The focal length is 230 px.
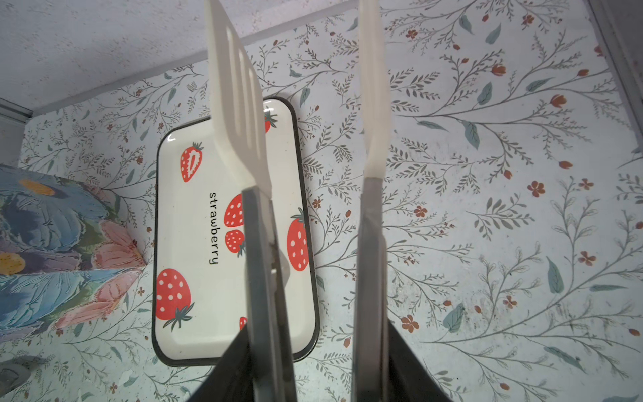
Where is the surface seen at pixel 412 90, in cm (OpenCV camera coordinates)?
(13.2, -14.1, 32.1)

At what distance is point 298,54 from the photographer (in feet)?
1.258

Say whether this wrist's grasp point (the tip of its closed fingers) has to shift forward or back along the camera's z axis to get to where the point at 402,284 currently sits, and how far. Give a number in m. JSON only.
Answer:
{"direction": "forward", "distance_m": 0.183}

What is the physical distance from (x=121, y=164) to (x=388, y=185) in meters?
0.514

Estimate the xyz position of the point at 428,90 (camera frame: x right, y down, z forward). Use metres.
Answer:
(0.153, -0.137, 0.315)

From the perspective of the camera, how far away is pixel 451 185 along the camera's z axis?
284 millimetres

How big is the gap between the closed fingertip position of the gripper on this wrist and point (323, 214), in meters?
0.227

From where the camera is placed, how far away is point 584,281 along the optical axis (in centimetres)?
23.3

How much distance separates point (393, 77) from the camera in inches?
13.09

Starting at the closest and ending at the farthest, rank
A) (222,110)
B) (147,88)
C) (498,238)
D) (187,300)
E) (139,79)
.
1. (222,110)
2. (498,238)
3. (187,300)
4. (147,88)
5. (139,79)

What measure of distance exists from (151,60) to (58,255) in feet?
1.310

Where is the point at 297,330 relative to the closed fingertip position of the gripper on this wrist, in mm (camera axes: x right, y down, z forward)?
(-28, 116, 202)

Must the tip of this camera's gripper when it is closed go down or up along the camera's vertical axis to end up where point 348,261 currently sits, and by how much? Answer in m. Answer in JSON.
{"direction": "down", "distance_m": 0.032}

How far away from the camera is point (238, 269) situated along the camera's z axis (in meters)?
0.335

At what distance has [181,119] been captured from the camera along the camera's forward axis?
0.427 meters

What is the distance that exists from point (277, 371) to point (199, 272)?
340 millimetres

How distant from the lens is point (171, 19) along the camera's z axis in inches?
16.25

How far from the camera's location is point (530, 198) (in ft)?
0.851

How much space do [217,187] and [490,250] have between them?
39.1 centimetres

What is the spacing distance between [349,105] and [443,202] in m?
0.185

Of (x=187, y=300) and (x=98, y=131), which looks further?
(x=98, y=131)

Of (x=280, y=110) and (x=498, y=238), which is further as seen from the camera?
(x=280, y=110)

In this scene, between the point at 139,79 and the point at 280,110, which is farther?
the point at 139,79

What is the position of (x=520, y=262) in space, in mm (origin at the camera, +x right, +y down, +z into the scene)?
(226, 70, 251)

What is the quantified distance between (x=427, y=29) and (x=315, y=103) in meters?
0.192

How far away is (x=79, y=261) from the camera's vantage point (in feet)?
1.007

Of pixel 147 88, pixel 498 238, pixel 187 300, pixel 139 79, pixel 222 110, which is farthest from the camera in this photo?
pixel 139 79
